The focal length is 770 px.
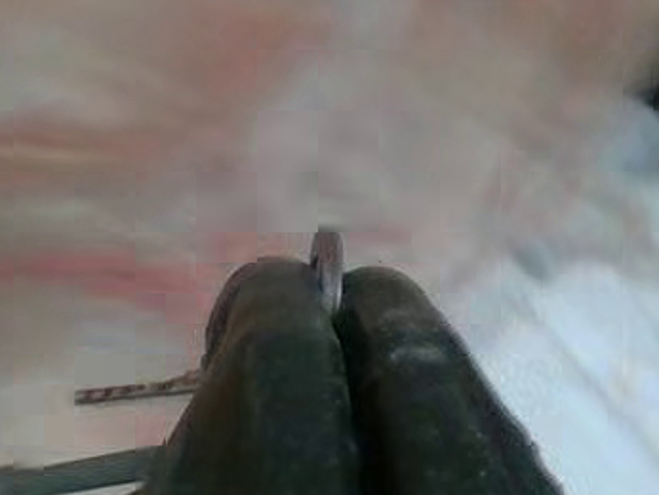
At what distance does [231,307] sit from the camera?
3.13 inches

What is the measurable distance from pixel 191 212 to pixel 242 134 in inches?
1.42

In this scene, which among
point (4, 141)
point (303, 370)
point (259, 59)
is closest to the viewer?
point (303, 370)

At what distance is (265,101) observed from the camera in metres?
0.263

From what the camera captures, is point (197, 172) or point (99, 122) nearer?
point (99, 122)

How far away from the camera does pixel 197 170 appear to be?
0.864 ft

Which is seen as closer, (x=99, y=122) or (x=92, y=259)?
(x=99, y=122)

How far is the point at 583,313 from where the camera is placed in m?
0.928

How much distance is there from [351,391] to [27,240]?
18.2 cm

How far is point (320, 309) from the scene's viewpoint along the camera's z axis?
0.079 m

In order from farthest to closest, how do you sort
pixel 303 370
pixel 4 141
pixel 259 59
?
pixel 259 59 → pixel 4 141 → pixel 303 370

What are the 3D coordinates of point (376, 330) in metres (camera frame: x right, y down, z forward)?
(0.004, 0.008, 0.075)

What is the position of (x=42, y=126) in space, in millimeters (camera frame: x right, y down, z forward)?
(-77, -32, 198)

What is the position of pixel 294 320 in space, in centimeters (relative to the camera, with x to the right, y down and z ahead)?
(-0.4, 0.7, 7.2)

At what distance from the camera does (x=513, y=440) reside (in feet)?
0.208

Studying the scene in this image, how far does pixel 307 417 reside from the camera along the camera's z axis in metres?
0.060

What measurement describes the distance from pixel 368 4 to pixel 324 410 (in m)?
0.225

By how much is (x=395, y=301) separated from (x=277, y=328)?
1.6cm

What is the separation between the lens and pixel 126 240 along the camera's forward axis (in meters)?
0.263

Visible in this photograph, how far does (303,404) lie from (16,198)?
0.174 m

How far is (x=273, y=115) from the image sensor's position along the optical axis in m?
0.273

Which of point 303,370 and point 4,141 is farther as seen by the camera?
point 4,141
